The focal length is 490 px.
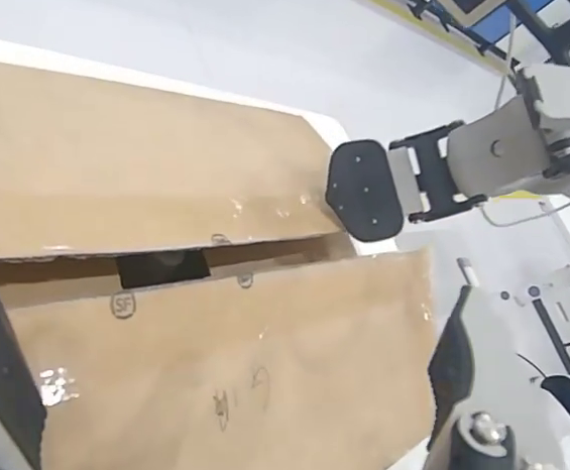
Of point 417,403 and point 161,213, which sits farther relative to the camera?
point 417,403

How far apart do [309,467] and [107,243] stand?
141mm

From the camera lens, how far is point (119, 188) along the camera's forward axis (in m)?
0.203

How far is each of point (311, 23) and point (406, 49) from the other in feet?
3.624

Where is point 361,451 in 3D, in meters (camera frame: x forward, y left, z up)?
(0.254, -0.041, -0.114)

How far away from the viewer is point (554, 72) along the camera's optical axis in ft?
0.619

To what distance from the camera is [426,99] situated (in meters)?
3.370

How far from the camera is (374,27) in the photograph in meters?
3.292

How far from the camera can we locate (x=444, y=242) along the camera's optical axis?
8.257ft

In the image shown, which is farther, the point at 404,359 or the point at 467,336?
the point at 404,359

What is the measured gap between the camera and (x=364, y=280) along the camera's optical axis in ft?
0.977

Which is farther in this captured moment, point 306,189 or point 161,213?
point 306,189

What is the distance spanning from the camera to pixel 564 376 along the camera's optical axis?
6.385ft

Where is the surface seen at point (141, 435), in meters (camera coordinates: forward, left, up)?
(0.168, 0.052, -0.074)

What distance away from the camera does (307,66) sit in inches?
95.61

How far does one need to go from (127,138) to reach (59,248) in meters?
0.084

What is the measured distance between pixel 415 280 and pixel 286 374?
14.3cm
